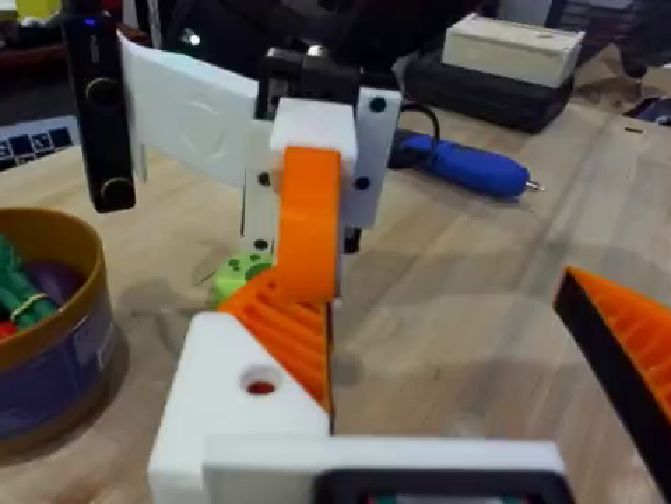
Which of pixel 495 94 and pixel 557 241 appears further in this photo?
pixel 495 94

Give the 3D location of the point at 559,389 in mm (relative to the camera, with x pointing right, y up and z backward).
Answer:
(161, -99, -369)

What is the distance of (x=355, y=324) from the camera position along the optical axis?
40.9 cm

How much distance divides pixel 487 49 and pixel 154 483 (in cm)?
80.6

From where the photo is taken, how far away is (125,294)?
16.45 inches

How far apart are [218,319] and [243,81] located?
5.81 inches

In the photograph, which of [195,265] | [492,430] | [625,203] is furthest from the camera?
[625,203]

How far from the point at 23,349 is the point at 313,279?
0.579 feet

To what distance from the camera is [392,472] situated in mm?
110

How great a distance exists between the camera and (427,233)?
1.718ft

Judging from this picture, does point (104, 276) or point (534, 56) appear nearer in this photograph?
point (104, 276)

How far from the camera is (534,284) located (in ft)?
1.530

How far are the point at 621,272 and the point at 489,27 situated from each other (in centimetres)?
50.6

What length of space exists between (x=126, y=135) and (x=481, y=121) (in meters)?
0.619

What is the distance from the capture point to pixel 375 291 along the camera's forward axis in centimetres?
44.3

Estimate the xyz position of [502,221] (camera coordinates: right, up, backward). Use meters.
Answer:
(0.179, 0.032, -0.552)

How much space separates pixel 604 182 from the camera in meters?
0.648

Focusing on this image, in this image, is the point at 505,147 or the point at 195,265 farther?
the point at 505,147

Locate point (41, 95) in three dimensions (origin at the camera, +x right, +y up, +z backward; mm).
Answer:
(-1878, 994, -3219)

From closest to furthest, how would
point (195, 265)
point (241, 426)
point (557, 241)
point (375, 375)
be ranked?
point (241, 426) < point (375, 375) < point (195, 265) < point (557, 241)

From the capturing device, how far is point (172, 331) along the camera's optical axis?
0.389 m

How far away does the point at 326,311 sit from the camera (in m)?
0.170

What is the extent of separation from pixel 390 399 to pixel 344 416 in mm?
36
